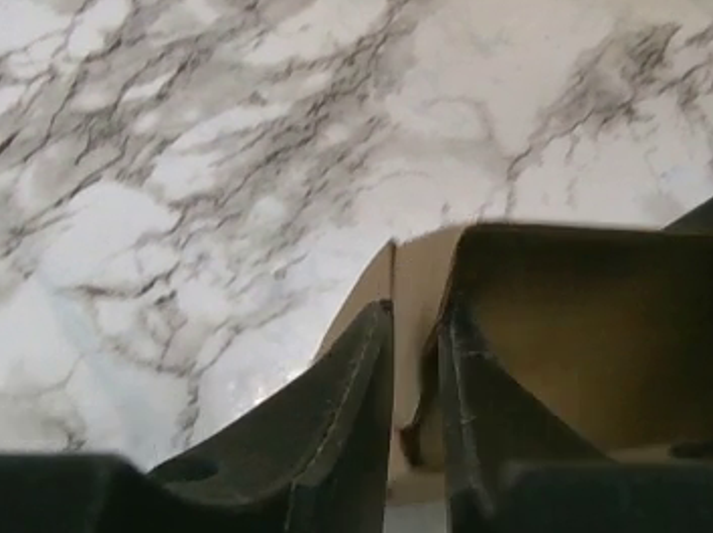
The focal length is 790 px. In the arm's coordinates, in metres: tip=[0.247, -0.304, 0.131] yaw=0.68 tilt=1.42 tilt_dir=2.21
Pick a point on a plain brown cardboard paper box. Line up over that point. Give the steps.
Plain brown cardboard paper box: at (657, 340)
Spot straight below the gripper: (407, 336)
Offset right in the picture ≈ 0.059 m
Offset up in the picture ≈ 0.008 m
Picture right, in the arm's axes = (cos(yaw), sin(yaw)) = (cos(0.68), sin(0.68)) = (0.778, 0.629)
Picture up, in the arm's axes = (-sin(yaw), cos(yaw)) = (-0.629, 0.778)
Move = offset right × picture right + offset up × picture up = 0.059 × (0.778, 0.629) + 0.008 × (-0.629, 0.778) = (0.041, 0.043) m
New position = tip + move = (0.247, -0.304) + (0.041, 0.043) = (0.288, -0.261) m
Length of the move = √(0.041² + 0.043²) = 0.059 m
Lined up before the move (within 0.02 m)? 0.059 ≥ 0.02, so no
